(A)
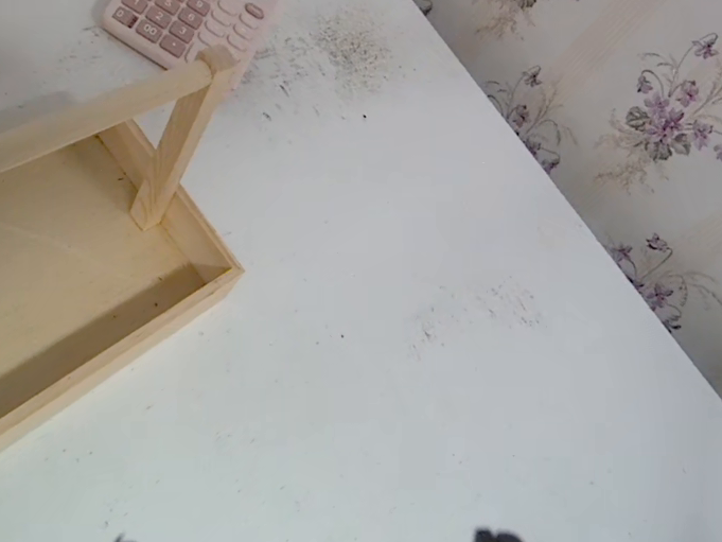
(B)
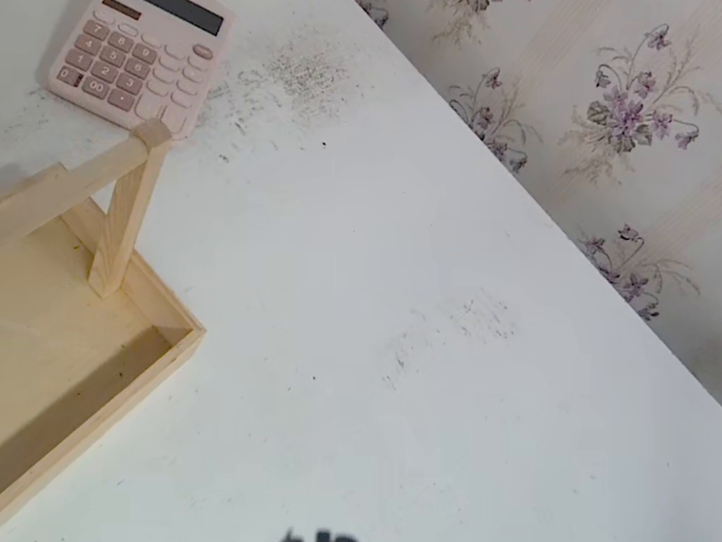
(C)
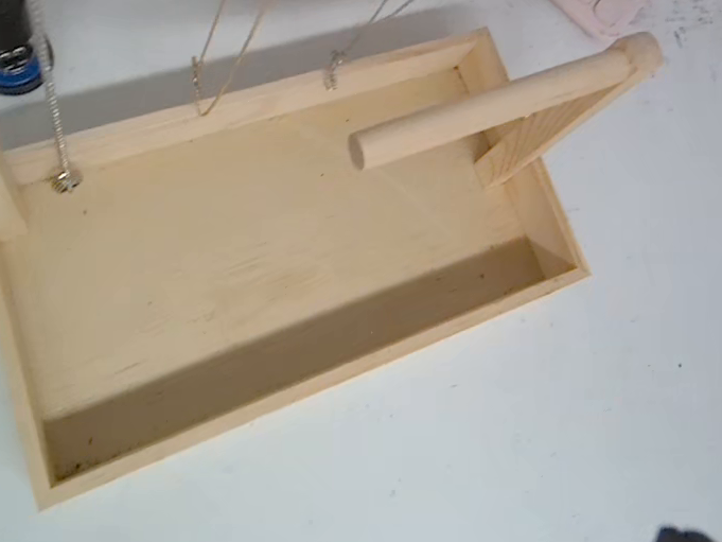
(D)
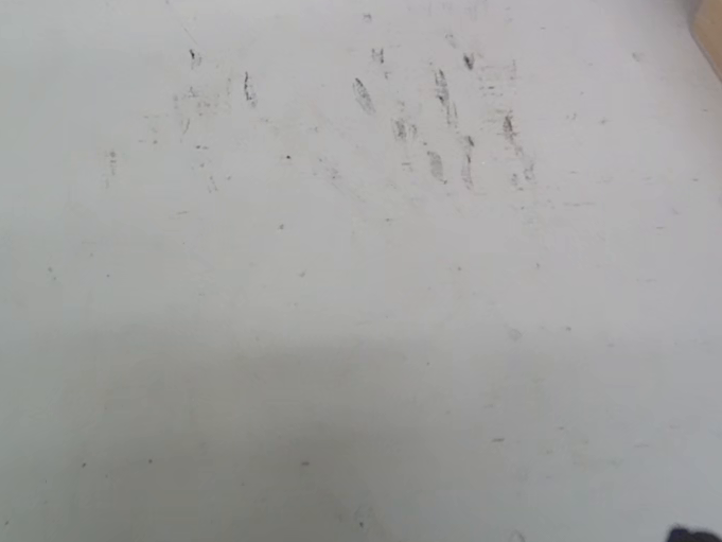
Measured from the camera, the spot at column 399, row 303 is 19 centimetres away.
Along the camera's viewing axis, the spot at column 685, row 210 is 20 centimetres out.
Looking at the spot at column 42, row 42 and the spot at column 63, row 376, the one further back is the spot at column 42, row 42.
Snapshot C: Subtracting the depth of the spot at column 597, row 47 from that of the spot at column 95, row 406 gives -14 centimetres.
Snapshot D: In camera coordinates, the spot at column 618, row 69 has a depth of 23 centimetres.
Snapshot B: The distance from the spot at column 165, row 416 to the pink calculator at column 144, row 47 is 29 centimetres.
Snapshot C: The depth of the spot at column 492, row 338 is 43 centimetres.
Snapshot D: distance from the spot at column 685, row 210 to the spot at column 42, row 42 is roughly 22 centimetres
